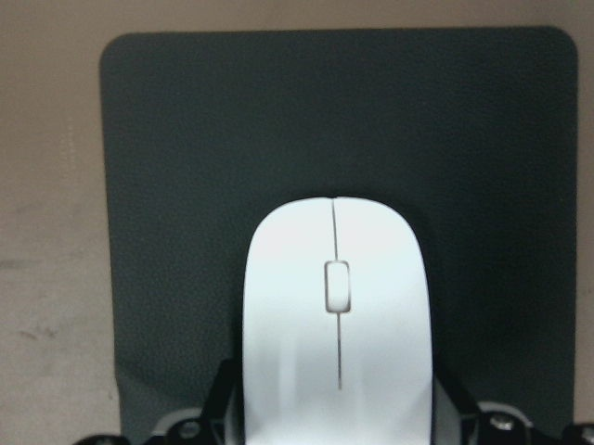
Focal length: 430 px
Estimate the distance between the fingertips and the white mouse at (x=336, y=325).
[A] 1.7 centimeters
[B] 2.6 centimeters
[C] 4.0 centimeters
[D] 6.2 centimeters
C
